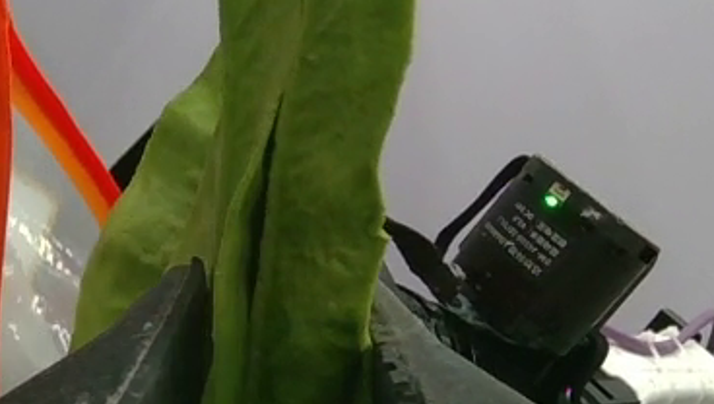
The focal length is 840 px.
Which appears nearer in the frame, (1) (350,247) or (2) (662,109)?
(1) (350,247)

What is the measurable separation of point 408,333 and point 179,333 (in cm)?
3.2

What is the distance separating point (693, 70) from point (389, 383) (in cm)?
79.2

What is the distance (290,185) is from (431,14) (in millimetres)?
748

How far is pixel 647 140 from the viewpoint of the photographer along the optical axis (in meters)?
0.82

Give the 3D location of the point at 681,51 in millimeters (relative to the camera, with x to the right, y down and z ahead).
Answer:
(305, -142, 815)

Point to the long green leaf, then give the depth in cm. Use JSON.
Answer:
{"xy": [303, 199], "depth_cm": 11.5}

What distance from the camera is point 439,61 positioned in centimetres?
83.7

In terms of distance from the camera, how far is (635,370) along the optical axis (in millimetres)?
428

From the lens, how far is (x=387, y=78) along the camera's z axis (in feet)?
0.37

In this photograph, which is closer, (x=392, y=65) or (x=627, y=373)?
(x=392, y=65)

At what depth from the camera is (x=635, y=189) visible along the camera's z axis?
825mm

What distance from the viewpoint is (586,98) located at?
2.710ft

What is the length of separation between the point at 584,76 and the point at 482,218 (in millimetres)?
554

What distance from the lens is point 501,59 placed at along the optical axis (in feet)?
2.73

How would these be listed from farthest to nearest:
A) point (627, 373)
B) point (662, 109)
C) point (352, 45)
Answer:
point (662, 109) > point (627, 373) > point (352, 45)

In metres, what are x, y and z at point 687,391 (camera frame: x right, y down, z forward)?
(0.173, 0.100, 0.458)

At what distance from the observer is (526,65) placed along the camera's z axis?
83.0 cm
